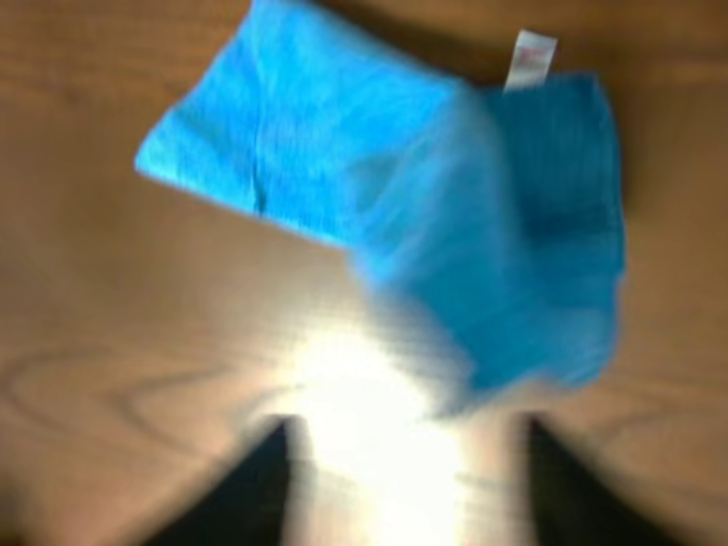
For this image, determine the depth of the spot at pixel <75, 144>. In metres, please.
0.355 m, roughly.
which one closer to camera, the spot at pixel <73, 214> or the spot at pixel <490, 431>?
It looks like the spot at pixel <490, 431> is nearer.
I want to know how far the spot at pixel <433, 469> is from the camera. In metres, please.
I'd say 0.319 m.
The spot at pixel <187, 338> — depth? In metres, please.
It's roughly 0.356 m from the lens.
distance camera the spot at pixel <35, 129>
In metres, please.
The depth is 0.362 m.
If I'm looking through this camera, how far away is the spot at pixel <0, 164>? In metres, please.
Approximately 0.376 m.
